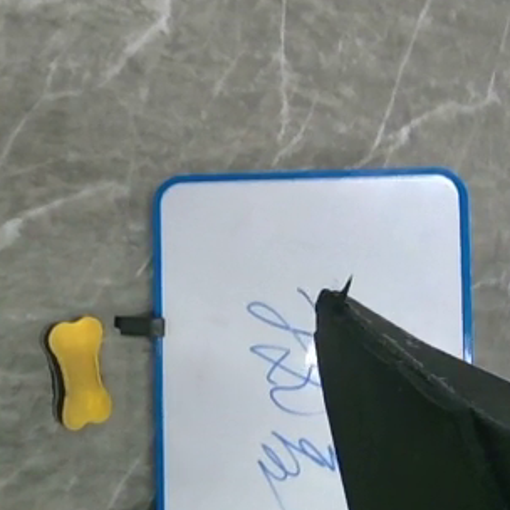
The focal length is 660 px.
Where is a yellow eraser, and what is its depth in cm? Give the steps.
Position in the image: (74, 341)
Edge pixels: (72, 323), (87, 423)
Span in pixels = √((87 - 72)² + (423 - 323)²) = 101 px
Physical span ≈ 6.9 cm
Distance = focal length · physical span / span in pixels = 660 · 6.9 / 101 = 45.1 cm
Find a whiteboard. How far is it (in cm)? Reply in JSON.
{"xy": [250, 505], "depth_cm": 44.9}
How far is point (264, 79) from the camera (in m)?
0.540
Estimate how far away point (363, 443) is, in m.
0.113
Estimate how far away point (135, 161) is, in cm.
48.5
